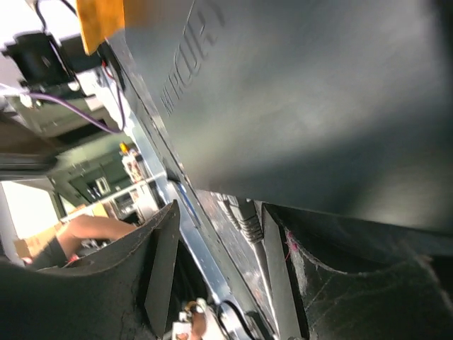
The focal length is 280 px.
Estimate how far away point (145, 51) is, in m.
0.132
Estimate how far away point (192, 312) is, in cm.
95.8
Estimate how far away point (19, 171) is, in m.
0.110
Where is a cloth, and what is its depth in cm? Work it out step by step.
Position in the image: (101, 17)
Endpoints: (81, 27), (123, 27)
Apparent span = 123 - 81 = 42 px
Physical span ≈ 1.9 cm
Distance = focal length * physical span / apparent span = 280 * 1.9 / 42 = 12.7 cm
